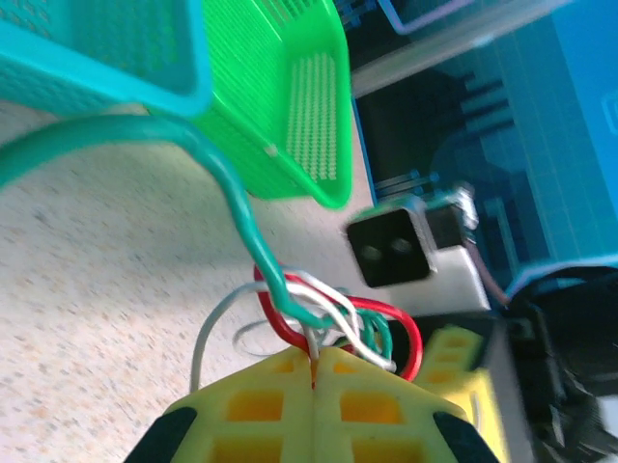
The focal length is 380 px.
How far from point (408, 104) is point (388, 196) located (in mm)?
211

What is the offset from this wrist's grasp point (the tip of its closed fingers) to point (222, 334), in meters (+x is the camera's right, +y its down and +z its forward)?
(-0.081, 0.061, 0.255)

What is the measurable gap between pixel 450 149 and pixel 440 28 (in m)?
0.251

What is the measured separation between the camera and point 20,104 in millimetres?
242

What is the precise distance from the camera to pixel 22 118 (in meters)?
0.243

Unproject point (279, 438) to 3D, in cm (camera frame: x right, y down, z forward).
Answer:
(-0.4, 3.2, 5.7)

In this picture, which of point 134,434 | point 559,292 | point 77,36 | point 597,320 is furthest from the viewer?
point 77,36

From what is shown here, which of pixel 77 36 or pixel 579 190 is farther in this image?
pixel 579 190

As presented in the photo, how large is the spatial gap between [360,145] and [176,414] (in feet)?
2.789

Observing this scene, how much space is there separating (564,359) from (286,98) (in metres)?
0.461

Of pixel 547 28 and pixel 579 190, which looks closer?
pixel 579 190

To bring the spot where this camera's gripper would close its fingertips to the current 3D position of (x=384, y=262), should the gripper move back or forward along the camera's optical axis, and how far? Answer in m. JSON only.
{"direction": "forward", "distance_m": 0.102}

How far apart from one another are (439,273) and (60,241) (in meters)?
0.236

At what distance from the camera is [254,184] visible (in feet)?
1.326

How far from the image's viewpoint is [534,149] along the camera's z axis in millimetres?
708

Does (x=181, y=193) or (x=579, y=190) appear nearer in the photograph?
(x=181, y=193)

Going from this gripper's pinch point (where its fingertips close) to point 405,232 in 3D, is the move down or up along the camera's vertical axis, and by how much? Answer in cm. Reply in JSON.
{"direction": "up", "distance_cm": 3.3}

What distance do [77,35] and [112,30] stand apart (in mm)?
33

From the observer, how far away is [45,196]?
0.798 ft

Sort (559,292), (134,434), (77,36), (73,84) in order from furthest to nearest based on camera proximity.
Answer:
(77,36)
(134,434)
(559,292)
(73,84)

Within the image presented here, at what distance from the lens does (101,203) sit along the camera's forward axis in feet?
0.904

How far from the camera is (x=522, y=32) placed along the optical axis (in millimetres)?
731

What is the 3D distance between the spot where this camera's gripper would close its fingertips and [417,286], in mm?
116

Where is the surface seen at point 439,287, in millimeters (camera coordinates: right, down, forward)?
(66, 29, 190)

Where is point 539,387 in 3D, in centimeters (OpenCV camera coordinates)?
(10.2, 6.9, 16.4)

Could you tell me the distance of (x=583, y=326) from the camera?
0.666ft

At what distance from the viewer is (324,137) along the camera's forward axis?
48.4 cm
